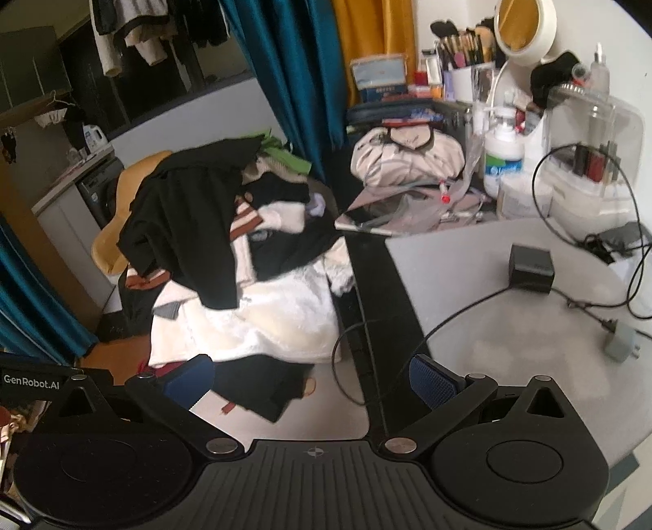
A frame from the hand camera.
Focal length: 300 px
Tell me the distance from the viewpoint to the point at (x=184, y=309). Give it in centimetres. Return JSON.
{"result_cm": 61.8}
Tell me the distance from the viewpoint to the point at (x=121, y=410). Give it in centimetres. Return JSON.
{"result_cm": 7.2}
Tell me the distance from the viewpoint to the point at (x=282, y=67). Give it in centimetres. Return JSON.
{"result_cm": 72.4}
Tell me the distance from the viewpoint to the point at (x=308, y=395). Give it in centimetres. Return JSON.
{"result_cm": 58.7}
Tell me the distance from the viewpoint to the point at (x=518, y=235). Give it in centimetres. Return JSON.
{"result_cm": 38.9}
